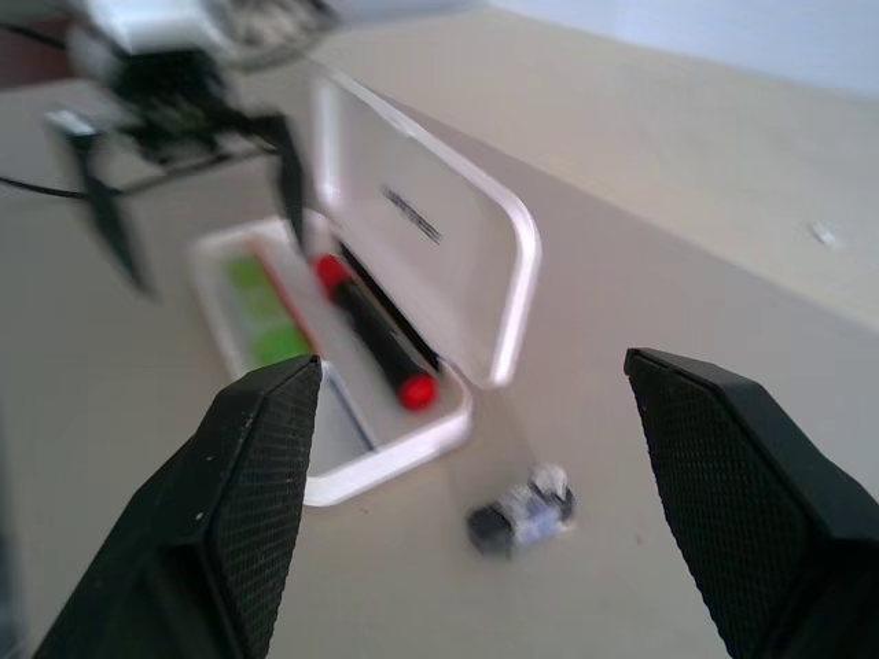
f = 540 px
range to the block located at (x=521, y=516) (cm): 19
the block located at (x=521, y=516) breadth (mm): 21
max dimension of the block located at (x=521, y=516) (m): 0.04
